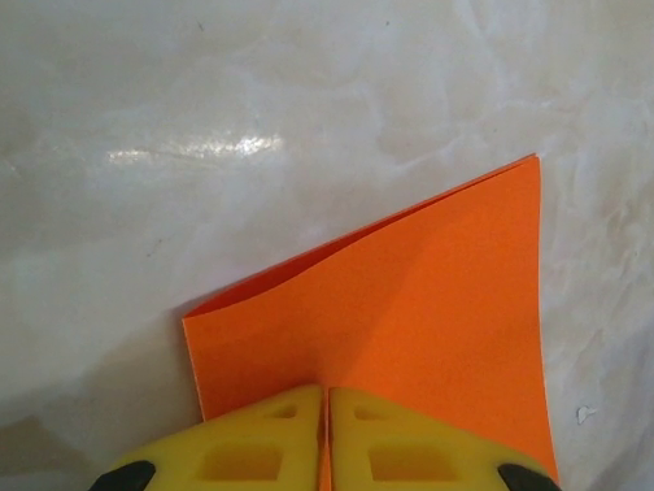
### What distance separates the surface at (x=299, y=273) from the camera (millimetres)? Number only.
86

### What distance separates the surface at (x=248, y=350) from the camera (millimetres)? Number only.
82

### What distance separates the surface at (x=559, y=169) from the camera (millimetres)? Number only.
136

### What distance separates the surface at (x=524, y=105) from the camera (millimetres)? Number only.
120

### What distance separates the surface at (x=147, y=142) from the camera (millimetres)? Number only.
66

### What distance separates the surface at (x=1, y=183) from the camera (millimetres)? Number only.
57

